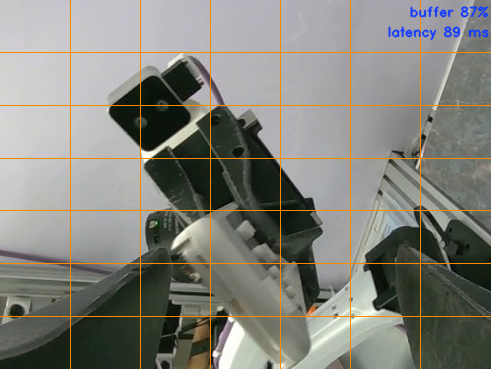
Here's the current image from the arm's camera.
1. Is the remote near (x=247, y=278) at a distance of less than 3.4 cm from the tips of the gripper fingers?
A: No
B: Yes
B: Yes
